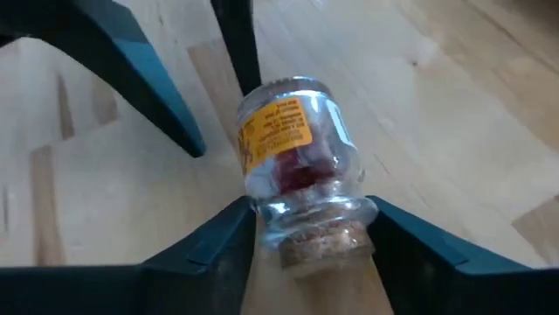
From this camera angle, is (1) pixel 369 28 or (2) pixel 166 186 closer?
(2) pixel 166 186

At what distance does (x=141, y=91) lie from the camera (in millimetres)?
103

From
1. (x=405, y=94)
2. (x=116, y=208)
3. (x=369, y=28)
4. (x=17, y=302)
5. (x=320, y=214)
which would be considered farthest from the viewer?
(x=369, y=28)

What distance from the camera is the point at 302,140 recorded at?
8.6 cm

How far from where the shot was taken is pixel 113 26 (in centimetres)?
10.1

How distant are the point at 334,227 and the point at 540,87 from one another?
0.15 metres

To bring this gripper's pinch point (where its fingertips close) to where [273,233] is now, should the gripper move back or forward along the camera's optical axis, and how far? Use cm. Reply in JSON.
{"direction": "back", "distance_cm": 2.5}

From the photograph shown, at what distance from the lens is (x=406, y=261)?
76 mm

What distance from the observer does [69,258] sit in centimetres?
10.9

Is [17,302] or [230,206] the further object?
[230,206]

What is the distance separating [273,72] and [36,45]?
146 millimetres

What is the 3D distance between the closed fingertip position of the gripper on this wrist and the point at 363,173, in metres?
0.03

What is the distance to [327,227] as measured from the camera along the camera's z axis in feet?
0.26

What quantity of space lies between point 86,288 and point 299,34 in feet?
0.55

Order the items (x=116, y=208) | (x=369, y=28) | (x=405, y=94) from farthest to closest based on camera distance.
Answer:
1. (x=369, y=28)
2. (x=405, y=94)
3. (x=116, y=208)

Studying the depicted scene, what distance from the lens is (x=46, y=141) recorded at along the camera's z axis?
5.35 inches

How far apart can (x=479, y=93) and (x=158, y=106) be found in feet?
0.51

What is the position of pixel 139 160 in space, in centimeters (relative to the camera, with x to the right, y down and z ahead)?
(-6.7, 0.1, 13.0)

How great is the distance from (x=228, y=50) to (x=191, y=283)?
8.1 cm

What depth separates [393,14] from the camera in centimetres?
18.1

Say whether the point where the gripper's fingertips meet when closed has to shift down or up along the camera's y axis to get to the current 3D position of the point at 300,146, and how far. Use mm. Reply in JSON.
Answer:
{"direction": "up", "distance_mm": 22}

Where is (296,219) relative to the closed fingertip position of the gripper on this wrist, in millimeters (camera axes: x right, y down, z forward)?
(-7, -1, -28)

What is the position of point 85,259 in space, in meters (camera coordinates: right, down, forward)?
(-0.078, 0.039, 0.109)

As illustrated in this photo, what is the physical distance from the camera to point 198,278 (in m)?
0.05

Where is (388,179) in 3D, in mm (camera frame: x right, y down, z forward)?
(46, 9, 125)

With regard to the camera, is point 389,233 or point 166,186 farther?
point 166,186

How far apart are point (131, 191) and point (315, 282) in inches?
3.39
